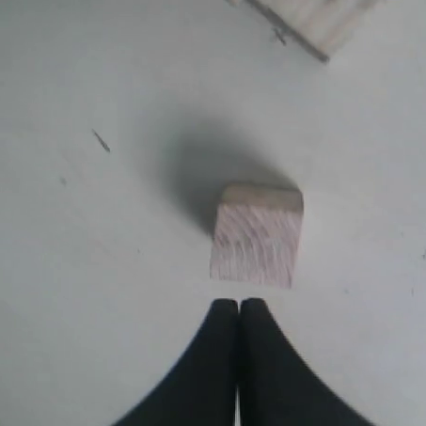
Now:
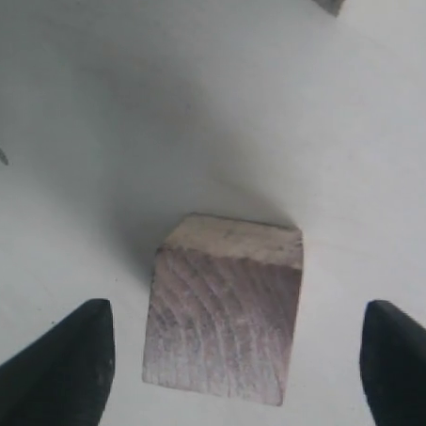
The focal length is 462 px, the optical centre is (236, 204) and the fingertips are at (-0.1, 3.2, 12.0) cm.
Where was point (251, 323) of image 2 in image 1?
[273, 243]
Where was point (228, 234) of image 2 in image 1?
[258, 194]
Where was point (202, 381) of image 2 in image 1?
[245, 275]
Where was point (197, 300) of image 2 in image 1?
[242, 230]
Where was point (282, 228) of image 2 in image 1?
[290, 191]
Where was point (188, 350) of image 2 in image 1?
[237, 258]
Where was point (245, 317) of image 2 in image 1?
[270, 239]
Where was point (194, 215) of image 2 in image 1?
[235, 183]
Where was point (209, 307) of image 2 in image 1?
[249, 234]
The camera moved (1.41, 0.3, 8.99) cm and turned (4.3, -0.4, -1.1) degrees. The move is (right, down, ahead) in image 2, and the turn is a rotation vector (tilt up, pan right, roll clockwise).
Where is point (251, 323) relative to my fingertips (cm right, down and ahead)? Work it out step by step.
In image 1: (273, 243)
Lens distortion: small
With the camera's turn undone = (273, 243) rotated by (-4.3, 0.4, 1.1) degrees = (276, 279)
Disparity in y = 279 - 323 = -44 px
Pixels from centre = 279 - 204 = 75 px
Depth = (focal length × move down - pixels from centre × move ahead) / disparity = (462 × 0.3 - 75 × 8.99) / (-44) = (138.6 - 674.25) / (-44) = -535.65 / (-44) = 12.2 cm
Right of the camera = (x - centre x) × depth / focal length = (251 - 236) × 12.2 / 462 = 0.4 cm
Down from the camera = (y - centre y) × depth / focal length = (323 - 204) × 12.2 / 462 = 3.1 cm
From the fingertips = (right, down, depth) - fingertips = (0.4, 3.1, 12.2) - (-0.1, 3.2, 12.0) = (0.5, -0.1, 0.2) cm
If I closed now, would that point be between the fingertips? yes
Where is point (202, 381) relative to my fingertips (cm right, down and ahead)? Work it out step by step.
In image 1: (245, 275)
Lens distortion: small
With the camera's turn undone = (245, 275) rotated by (-4.3, 0.4, 1.1) degrees = (247, 311)
Disparity in y = 311 - 381 = -70 px
Pixels from centre = 311 - 204 = 107 px
Depth = (focal length × move down - pixels from centre × move ahead) / disparity = (462 × 0.3 - 107 × 8.99) / (-70) = (138.6 - 961.93) / (-70) = -823.33 / (-70) = 11.8 cm
Right of the camera = (x - centre x) × depth / focal length = (202 - 236) × 11.8 / 462 = -0.9 cm
Down from the camera = (y - centre y) × depth / focal length = (381 - 204) × 11.8 / 462 = 4.5 cm
From the fingertips = (right, down, depth) - fingertips = (-0.9, 4.5, 11.8) - (-0.1, 3.2, 12.0) = (-0.8, 1.3, -0.2) cm
If I closed now, would that point be between the fingertips? maybe
